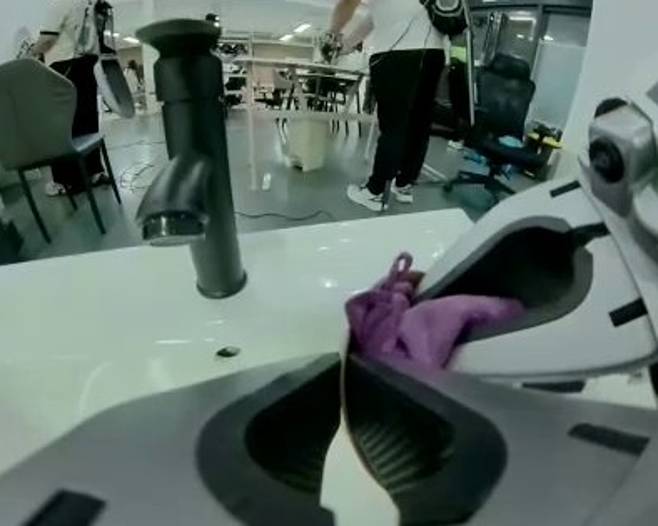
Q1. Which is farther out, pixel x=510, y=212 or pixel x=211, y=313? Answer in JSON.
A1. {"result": "pixel x=211, y=313"}

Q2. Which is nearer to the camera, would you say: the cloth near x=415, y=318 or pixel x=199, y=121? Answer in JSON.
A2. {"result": "cloth near x=415, y=318"}

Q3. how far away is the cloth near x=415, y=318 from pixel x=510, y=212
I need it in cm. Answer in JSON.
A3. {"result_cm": 7.0}

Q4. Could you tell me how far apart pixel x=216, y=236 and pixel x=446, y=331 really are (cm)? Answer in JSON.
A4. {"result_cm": 15.9}

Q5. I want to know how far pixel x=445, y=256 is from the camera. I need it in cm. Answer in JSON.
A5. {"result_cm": 12.6}

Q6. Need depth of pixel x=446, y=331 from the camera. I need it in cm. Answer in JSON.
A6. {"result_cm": 9.3}

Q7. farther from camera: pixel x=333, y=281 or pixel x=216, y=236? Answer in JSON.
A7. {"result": "pixel x=333, y=281"}

